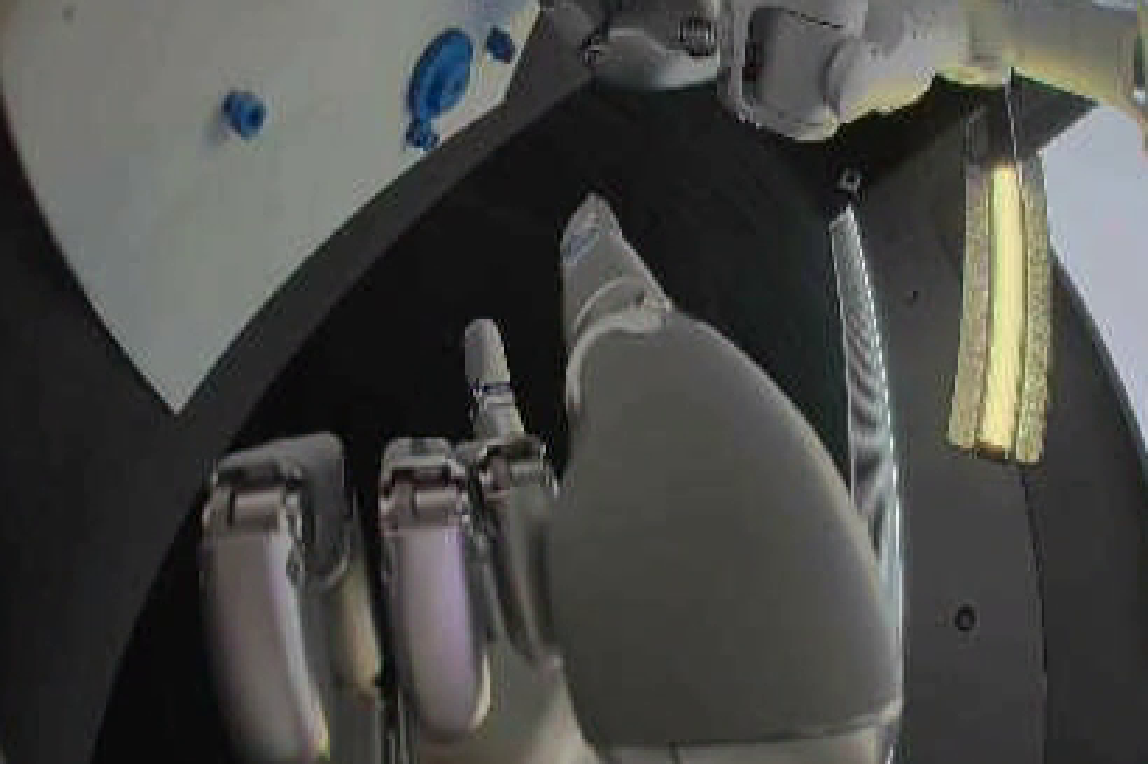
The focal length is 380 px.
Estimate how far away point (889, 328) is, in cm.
156.8
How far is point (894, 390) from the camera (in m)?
1.42
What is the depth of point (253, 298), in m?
0.18
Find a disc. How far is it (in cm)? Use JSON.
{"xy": [438, 82], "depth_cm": 22.3}
